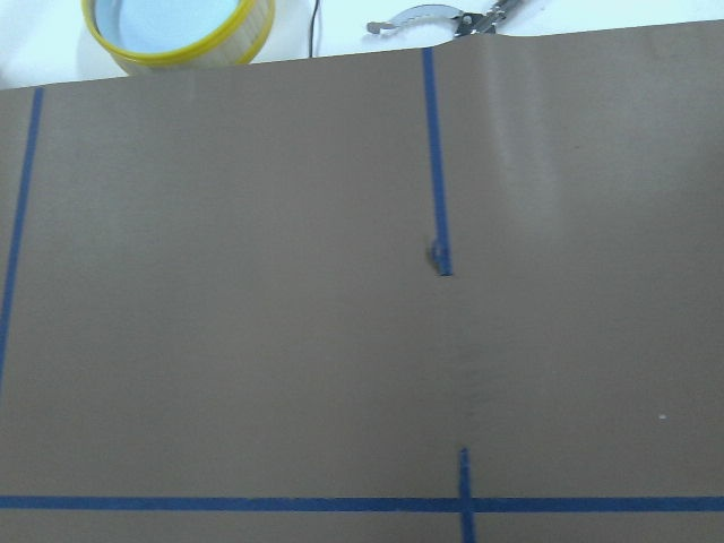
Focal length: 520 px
Query: Give the depth of point x=575, y=135 relative to the camera.
A: 30 inches B: 18 inches
Result: B
Query: From where this photo was taken, how far away is point x=621, y=267?
A: 4 inches B: 16 inches C: 8 inches D: 33 inches
Result: B
Query: What's the depth of point x=675, y=110 in this frame?
A: 18 inches B: 25 inches C: 35 inches
Result: A
Query: How much is the distance from point x=675, y=110 to point x=621, y=267?
A: 3 inches B: 6 inches
Result: B
Query: the depth at point x=637, y=96?
A: 18 inches B: 26 inches
Result: A
Query: Point x=696, y=281 closer than 36 inches to the lens?
A: Yes B: No
Result: A
Query: Kindly provide the distance between point x=655, y=67 and point x=575, y=135.
A: 8 inches B: 15 inches C: 4 inches
Result: C
Query: What depth would a depth sensor at the camera report for point x=533, y=373?
A: 16 inches B: 28 inches
Result: A
